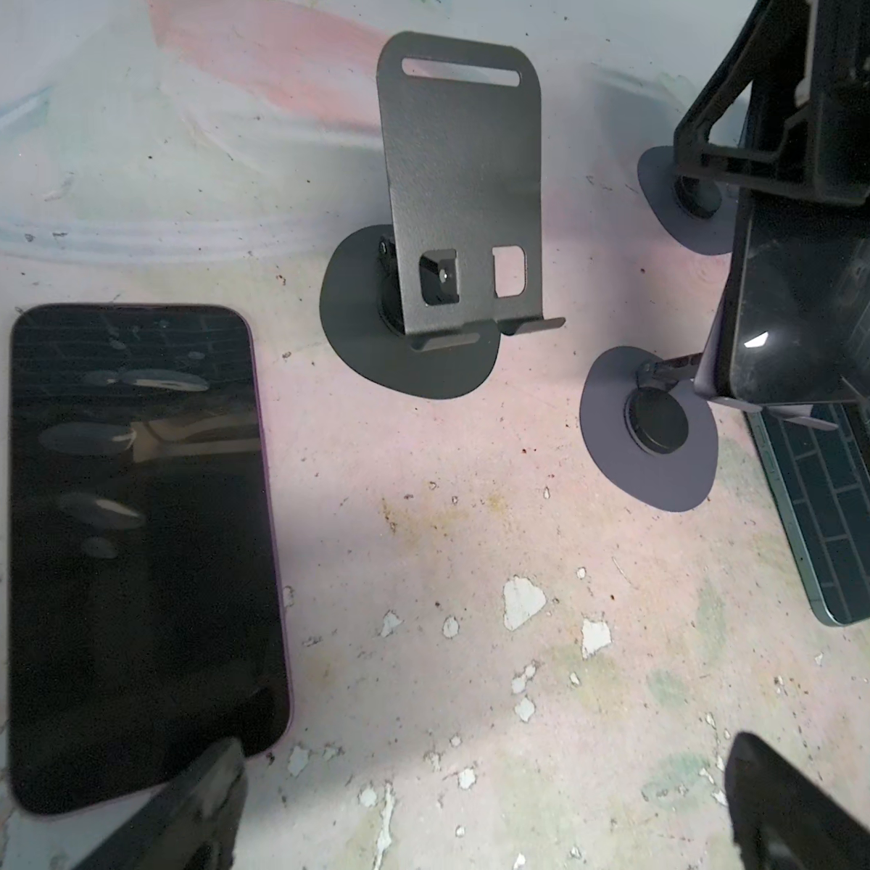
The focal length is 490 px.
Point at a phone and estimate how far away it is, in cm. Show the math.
Position in the image: (146, 618)
Opposite edges: (149, 306), (149, 786)
Apparent size = 786 - 306 = 480 px
Physical size ~ 14.6 cm
Distance = focal length * physical size / apparent size = 490 * 14.6 / 480 = 14.9 cm
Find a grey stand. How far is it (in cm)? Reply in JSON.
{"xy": [460, 125], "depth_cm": 15.5}
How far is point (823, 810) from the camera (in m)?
0.071
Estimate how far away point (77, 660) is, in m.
0.141
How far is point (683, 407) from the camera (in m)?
0.262
